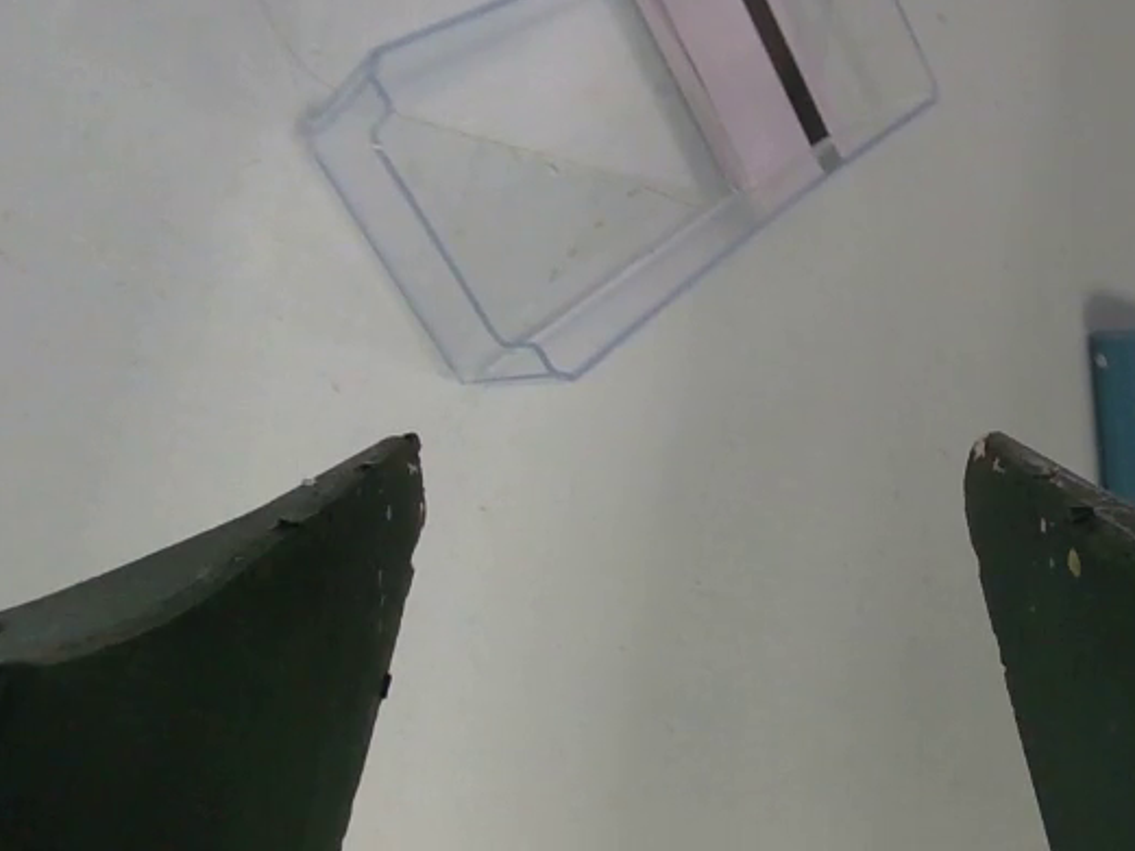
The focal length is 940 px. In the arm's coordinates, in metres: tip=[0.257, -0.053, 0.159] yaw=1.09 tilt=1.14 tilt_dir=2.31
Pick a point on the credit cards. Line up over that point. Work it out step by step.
Credit cards: pixel (750, 81)
Where the gripper would land: (378, 461)
Offset right in the picture ≈ 0.128 m
Offset up in the picture ≈ 0.144 m
Picture right, in the arm's axes = (cos(yaw), sin(yaw)) = (cos(1.09), sin(1.09)) = (0.462, 0.887)
Picture up, in the arm's axes = (-sin(yaw), cos(yaw)) = (-0.887, 0.462)
Move = offset right × picture right + offset up × picture up = 0.128 × (0.462, 0.887) + 0.144 × (-0.887, 0.462) = (-0.069, 0.180) m
New position = tip + move = (0.257, -0.053) + (-0.069, 0.180) = (0.188, 0.127) m
Length of the move = √((-0.069)² + 0.180²) = 0.193 m
Already lined up (within 0.02 m)? 0.193 ≥ 0.02, so no
